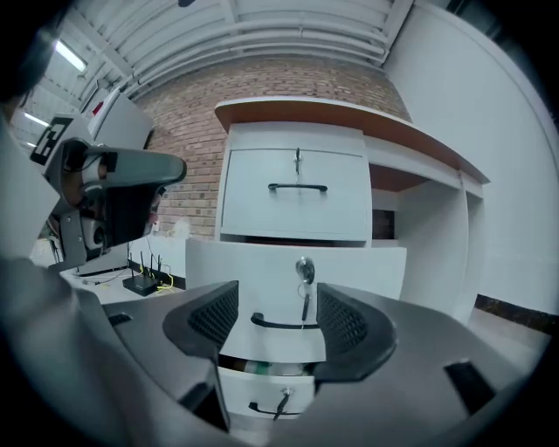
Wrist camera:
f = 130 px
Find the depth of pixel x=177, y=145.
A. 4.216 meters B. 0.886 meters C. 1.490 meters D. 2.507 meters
B
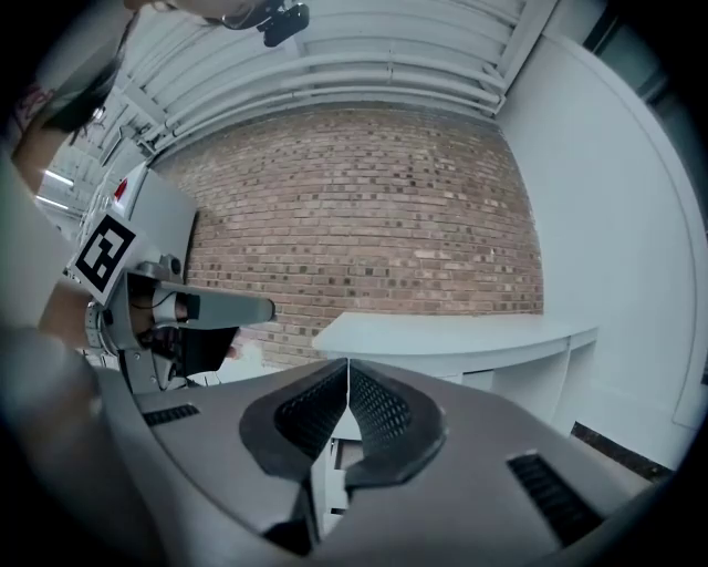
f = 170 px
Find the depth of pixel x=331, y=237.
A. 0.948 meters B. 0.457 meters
A
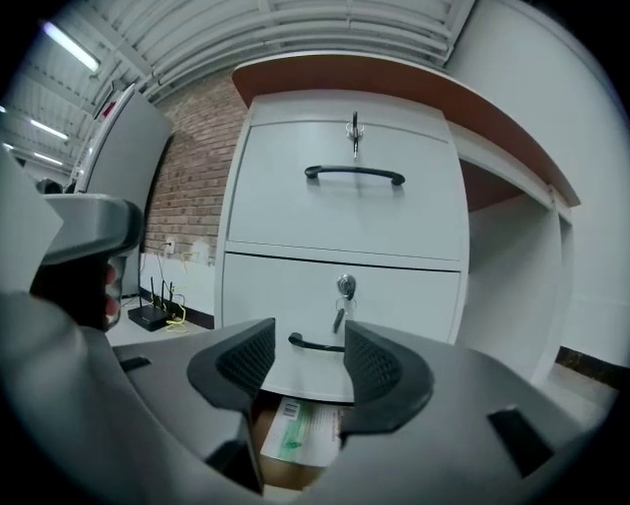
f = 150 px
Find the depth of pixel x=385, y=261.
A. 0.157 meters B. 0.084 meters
A
